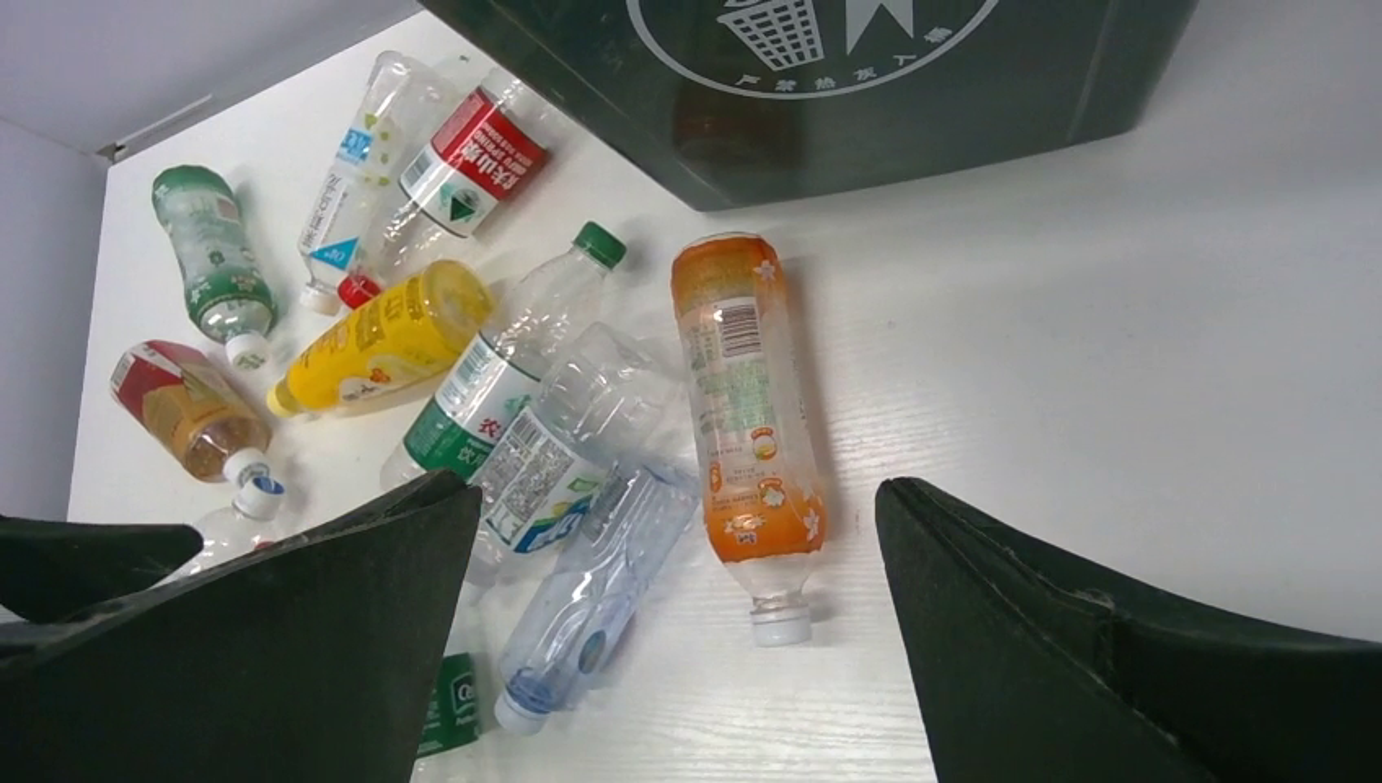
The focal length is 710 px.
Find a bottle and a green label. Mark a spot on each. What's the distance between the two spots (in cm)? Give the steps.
Bottle: pixel (760, 477), depth ~ 35.7 cm
Green label: pixel (453, 708), depth ~ 44.4 cm
Offset across the image ~ 24.3 cm
Depth offset = 44.4 - 35.7 = 8.7 cm
Distance = sqrt(offset across the image**2 + depth offset**2) = sqrt(24.3**2 + 8.7**2) = 25.8 cm
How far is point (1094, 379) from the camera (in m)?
0.36
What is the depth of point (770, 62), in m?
0.28
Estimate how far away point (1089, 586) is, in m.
0.08
